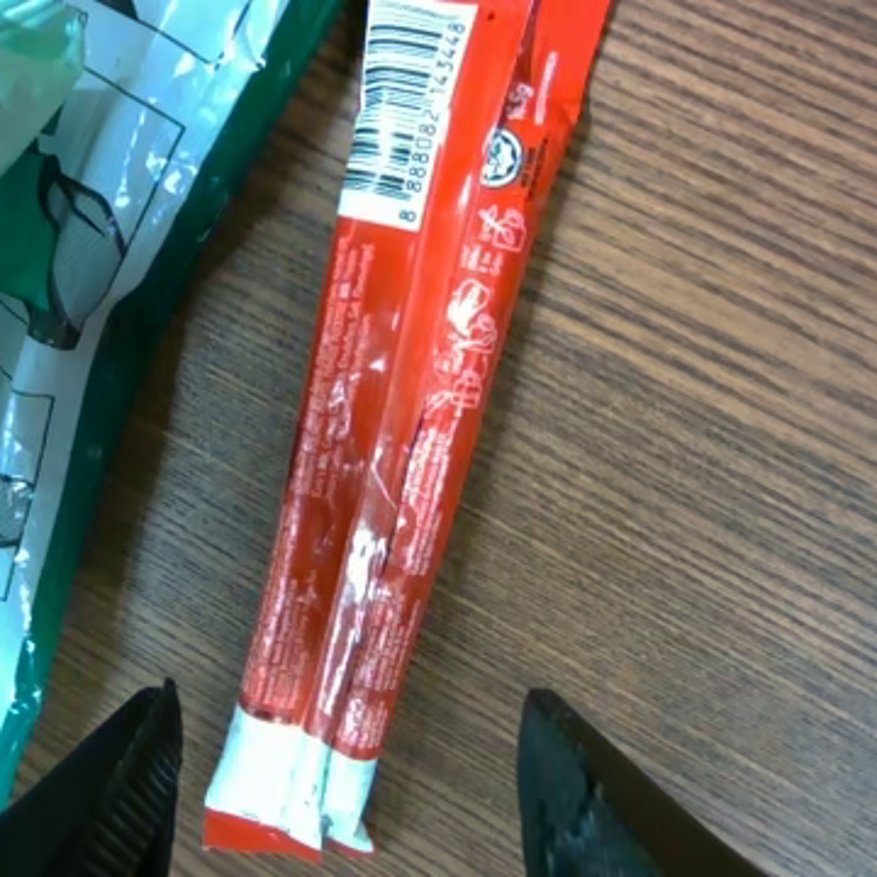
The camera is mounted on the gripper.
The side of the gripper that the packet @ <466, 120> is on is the right.
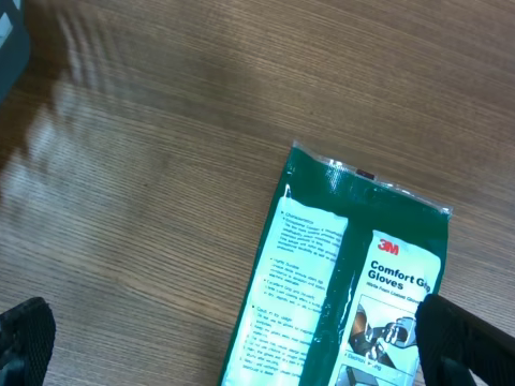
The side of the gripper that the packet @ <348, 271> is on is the right.
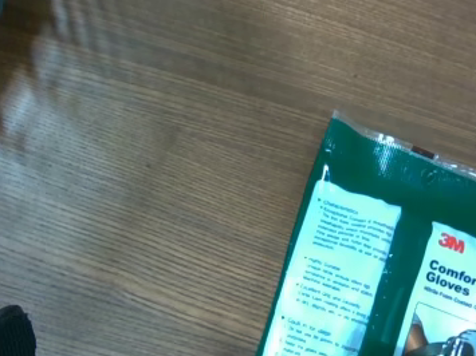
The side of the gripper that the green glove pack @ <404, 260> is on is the right.
